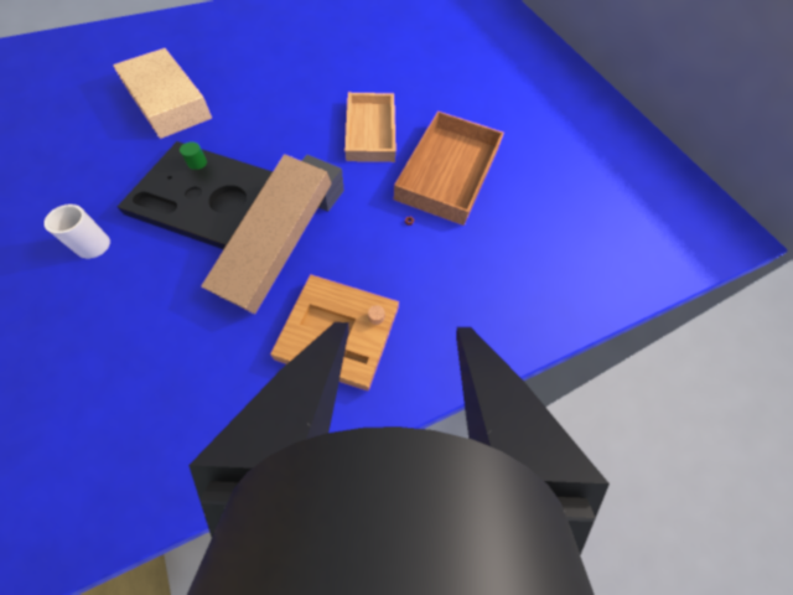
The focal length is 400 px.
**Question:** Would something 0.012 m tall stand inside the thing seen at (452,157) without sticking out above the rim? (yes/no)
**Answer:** Yes.

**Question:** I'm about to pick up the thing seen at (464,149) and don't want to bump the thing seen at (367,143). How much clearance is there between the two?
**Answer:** ~0.024 m.

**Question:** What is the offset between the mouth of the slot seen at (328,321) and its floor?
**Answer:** ~0.008 m.

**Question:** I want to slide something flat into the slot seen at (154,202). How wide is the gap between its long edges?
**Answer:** ~0.020 m.

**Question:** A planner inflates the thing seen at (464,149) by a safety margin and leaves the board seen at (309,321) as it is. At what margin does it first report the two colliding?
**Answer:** ~0.134 m.

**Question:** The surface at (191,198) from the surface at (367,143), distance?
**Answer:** ~0.229 m.

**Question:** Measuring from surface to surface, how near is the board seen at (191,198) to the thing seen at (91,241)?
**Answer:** ~0.030 m.

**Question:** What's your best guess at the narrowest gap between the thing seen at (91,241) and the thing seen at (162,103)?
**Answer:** ~0.154 m.

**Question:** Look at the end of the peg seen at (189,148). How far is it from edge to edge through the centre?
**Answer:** ~0.022 m.

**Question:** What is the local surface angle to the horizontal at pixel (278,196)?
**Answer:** ~14°.

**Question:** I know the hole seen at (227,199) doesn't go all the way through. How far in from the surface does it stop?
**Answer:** ~0.010 m.

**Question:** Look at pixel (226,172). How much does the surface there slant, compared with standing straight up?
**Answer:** ~90°.

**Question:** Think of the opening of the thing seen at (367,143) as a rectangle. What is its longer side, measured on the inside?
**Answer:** ~0.104 m.

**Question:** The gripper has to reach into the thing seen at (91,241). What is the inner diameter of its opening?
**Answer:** ~0.032 m.

